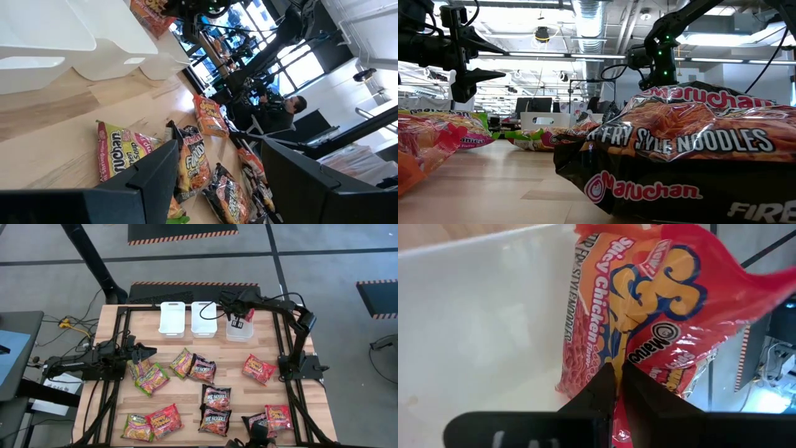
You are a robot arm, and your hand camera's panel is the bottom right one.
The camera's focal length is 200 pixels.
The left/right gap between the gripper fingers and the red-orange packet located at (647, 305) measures 1.0 cm to the right.
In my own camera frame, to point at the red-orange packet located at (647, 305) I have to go up.
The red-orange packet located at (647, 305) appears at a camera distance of 8.5 cm.
